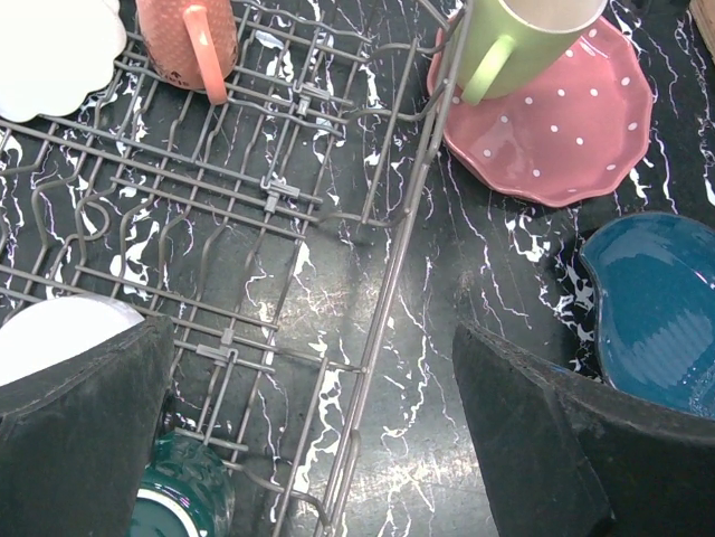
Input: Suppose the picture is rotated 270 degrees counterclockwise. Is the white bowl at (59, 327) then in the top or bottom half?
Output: Top
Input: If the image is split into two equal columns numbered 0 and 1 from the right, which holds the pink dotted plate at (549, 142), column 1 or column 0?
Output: Column 0
